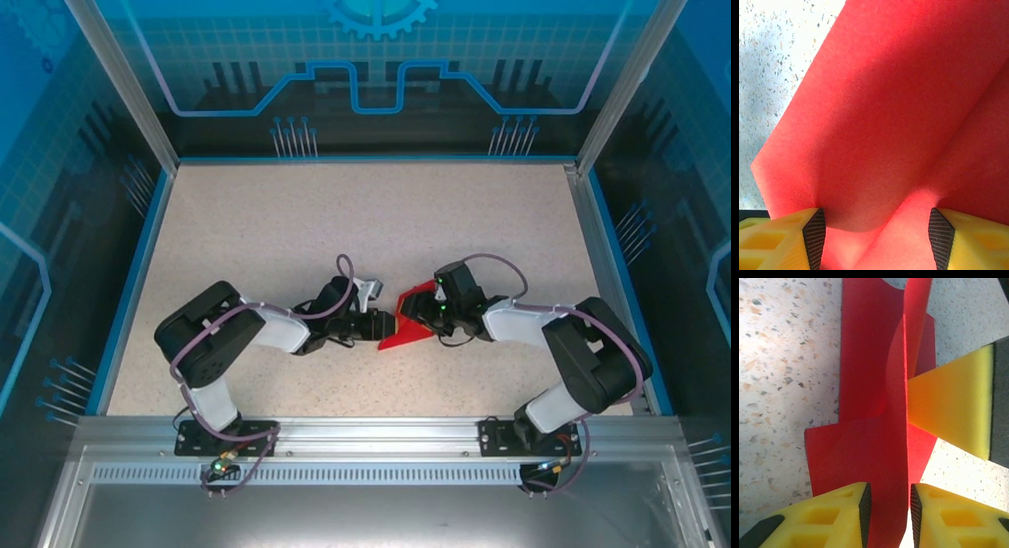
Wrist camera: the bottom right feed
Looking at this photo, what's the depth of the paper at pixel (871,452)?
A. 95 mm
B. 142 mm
A
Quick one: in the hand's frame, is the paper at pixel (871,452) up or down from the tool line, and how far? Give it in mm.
14 mm up
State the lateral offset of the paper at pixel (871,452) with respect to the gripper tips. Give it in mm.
9 mm left
